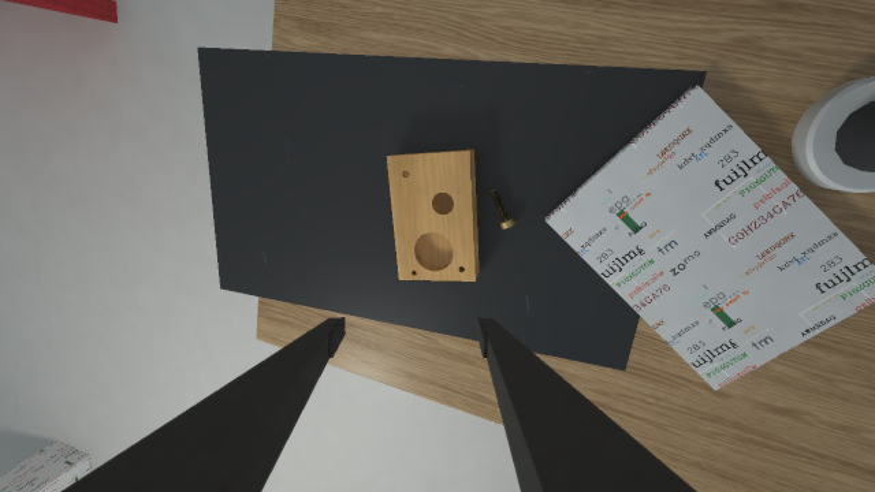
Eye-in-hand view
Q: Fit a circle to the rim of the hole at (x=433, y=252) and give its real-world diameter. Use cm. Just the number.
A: 4.3
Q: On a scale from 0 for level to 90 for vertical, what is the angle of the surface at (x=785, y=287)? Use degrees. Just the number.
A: 0
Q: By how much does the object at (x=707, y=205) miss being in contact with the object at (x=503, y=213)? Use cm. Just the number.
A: 3.0
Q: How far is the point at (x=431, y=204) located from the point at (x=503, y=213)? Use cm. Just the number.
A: 7.6
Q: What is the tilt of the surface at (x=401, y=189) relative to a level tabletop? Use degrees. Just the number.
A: 0
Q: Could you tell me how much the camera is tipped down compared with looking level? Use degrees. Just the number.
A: 69
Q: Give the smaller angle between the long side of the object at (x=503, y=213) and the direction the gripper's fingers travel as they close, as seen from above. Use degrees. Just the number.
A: 64
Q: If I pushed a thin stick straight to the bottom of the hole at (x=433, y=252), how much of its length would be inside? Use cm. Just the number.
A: 1.5
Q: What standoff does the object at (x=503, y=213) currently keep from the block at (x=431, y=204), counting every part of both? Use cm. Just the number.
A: 1.6
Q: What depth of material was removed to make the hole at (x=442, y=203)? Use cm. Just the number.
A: 1.9
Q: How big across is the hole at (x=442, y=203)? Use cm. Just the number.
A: 2.3
